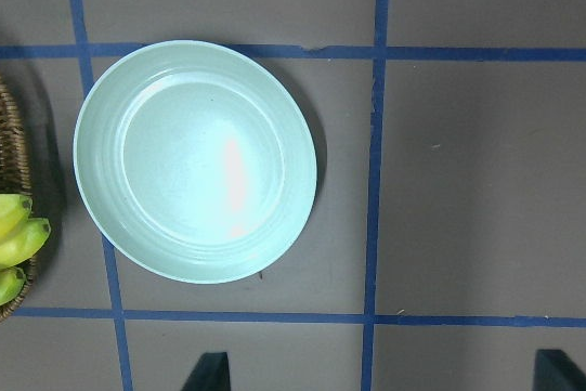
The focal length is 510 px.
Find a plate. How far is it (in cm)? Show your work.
Location: (195, 160)
Endpoints: (74, 162), (315, 162)
Span in the image = 315 - 74 = 241 px
Actual span: about 19.4 cm
Distance = focal length * actual span / span in the image = 510 * 19.4 / 241 = 41.1 cm
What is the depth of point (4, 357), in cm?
49.6
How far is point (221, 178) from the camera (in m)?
0.429
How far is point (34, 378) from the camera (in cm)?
50.3
